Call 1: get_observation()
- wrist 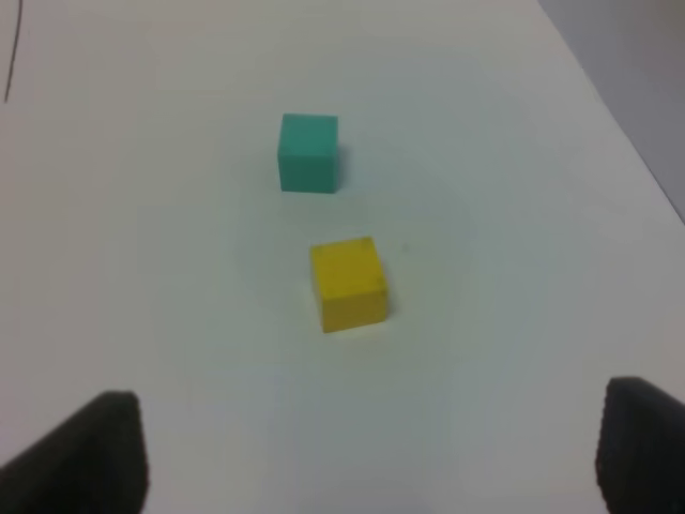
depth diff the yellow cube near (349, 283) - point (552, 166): -126 millimeters
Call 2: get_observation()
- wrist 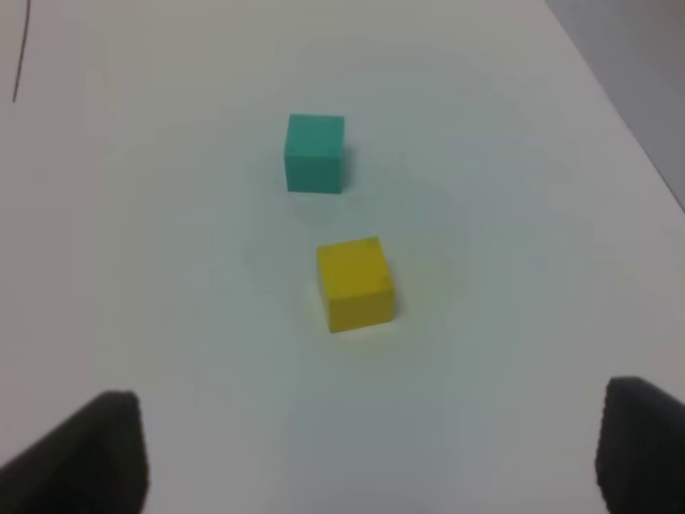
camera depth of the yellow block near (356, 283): 396 millimeters
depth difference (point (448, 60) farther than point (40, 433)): 234 millimeters
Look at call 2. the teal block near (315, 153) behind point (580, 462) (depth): 105 millimeters
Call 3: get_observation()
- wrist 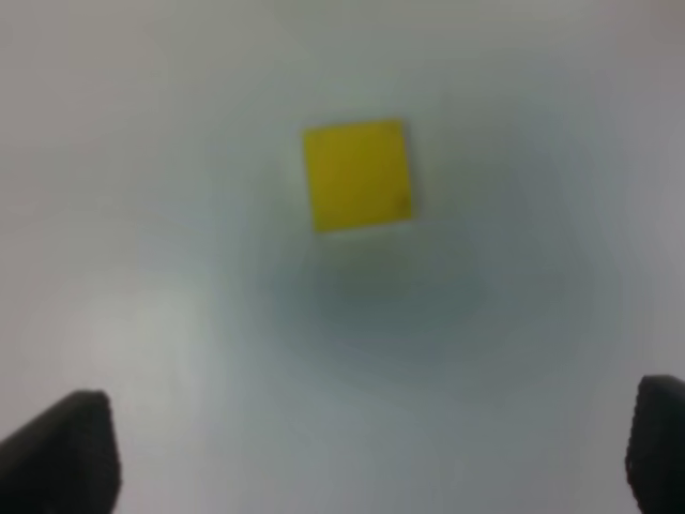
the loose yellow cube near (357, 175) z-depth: 264 millimeters
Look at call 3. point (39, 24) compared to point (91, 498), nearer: point (91, 498)
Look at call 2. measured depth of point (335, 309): 396 millimeters
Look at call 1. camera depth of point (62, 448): 94 millimeters
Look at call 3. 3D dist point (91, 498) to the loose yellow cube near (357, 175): 179 millimeters
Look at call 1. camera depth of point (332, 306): 396 millimeters
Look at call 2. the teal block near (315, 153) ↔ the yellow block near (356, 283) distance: 120 millimeters
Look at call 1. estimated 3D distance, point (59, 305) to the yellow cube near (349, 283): 191 millimeters
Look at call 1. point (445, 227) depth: 479 millimeters
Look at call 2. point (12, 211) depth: 479 millimeters
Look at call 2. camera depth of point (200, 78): 584 millimeters
